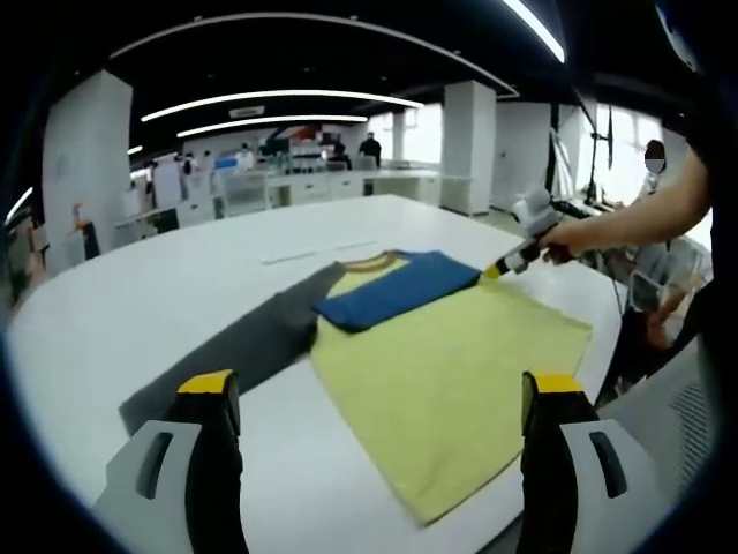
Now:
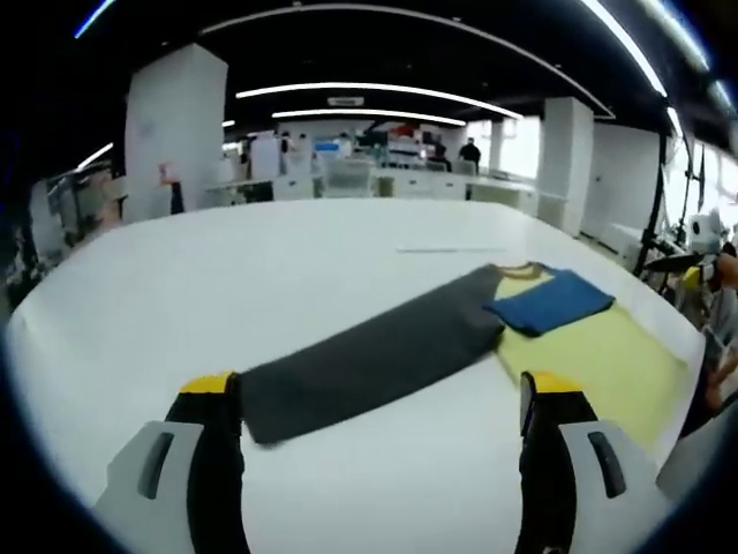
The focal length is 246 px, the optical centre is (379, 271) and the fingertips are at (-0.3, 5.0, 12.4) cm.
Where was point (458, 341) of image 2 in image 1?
[276, 347]
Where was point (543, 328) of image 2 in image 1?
[372, 320]
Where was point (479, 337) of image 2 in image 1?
[292, 341]
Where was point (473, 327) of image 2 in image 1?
[290, 332]
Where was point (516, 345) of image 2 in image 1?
[335, 344]
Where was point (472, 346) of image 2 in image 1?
[287, 351]
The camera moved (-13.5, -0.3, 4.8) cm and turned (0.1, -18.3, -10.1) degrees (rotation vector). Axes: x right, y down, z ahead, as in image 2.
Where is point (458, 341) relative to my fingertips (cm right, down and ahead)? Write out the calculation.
Match in image 1: (276, 347)
Lens distortion: too large to triangulate
Depth ≈ 26.3 cm
Right of the camera ≈ 9.0 cm
Down from the camera ≈ 8.0 cm
Offset = (right, down, depth) - fingertips = (9.0, 8.0, 26.3) - (-0.3, 5.0, 12.4) = (9.3, 3.0, 13.9) cm
Between the fingers? no
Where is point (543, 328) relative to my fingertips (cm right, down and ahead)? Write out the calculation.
Match in image 1: (372, 320)
Lens distortion: too large to triangulate
Depth ≈ 27.0 cm
Right of the camera ≈ 22.1 cm
Down from the camera ≈ 7.7 cm
Offset = (right, down, depth) - fingertips = (22.1, 7.7, 27.0) - (-0.3, 5.0, 12.4) = (22.4, 2.7, 14.6) cm
Between the fingers? no
